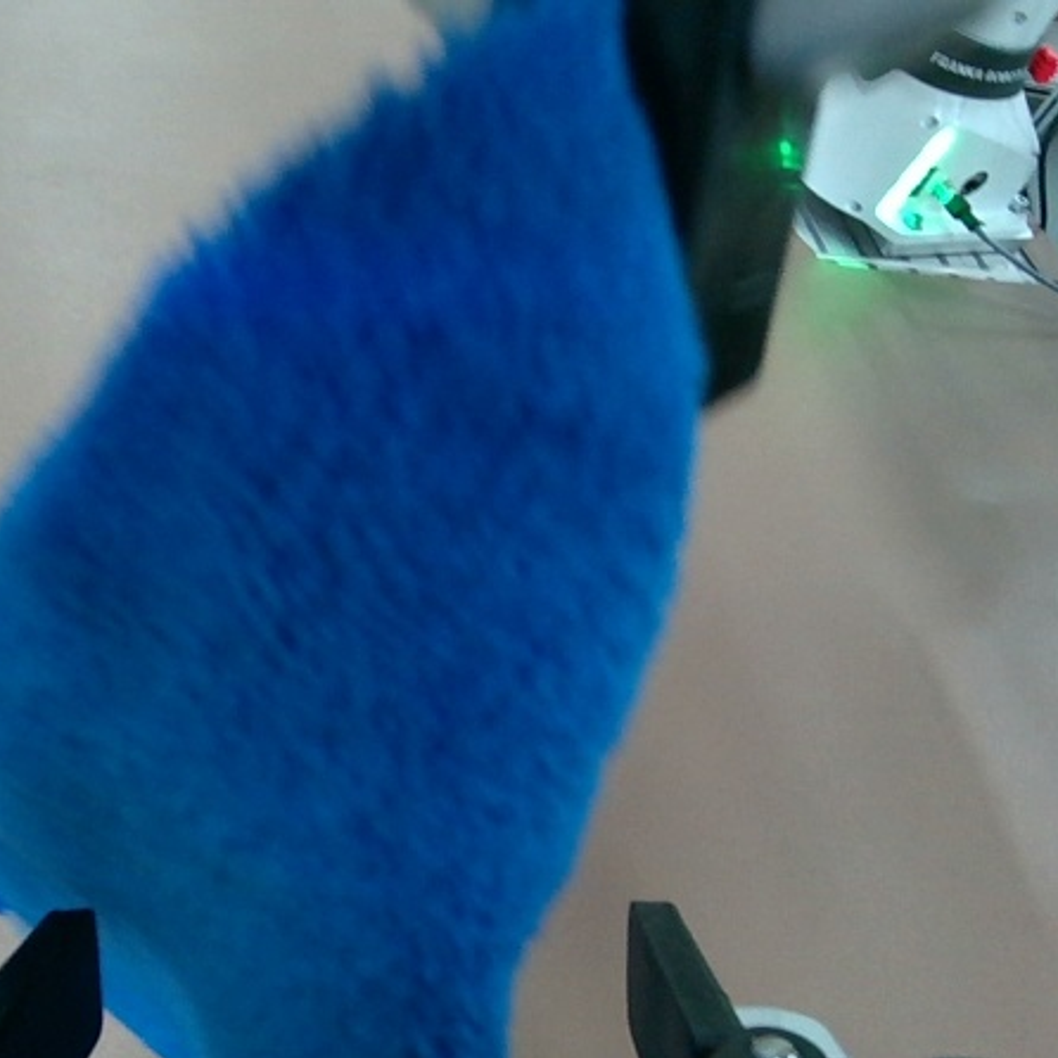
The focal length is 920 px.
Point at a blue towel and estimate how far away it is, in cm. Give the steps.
Location: (326, 594)
Endpoints: (37, 457), (653, 641)
Size in the image = √((653 − 37)² + (641 − 457)²) = 643 px
Physical size ≈ 8.9 cm
Depth = focal length × physical size ÷ size in the image = 920 × 8.9 ÷ 643 = 12.7 cm
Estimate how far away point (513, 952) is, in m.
0.143
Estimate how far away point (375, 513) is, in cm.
12.5
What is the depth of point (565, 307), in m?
0.109
